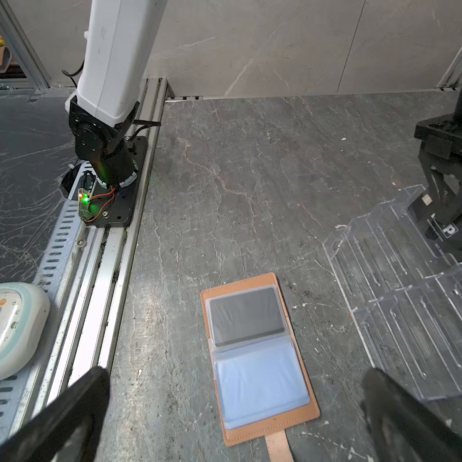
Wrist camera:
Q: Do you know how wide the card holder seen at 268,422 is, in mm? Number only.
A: 102
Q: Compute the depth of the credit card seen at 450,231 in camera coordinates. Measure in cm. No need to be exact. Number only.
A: 28
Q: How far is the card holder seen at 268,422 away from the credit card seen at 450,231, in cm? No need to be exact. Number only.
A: 27
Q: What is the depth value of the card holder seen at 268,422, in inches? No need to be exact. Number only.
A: 11
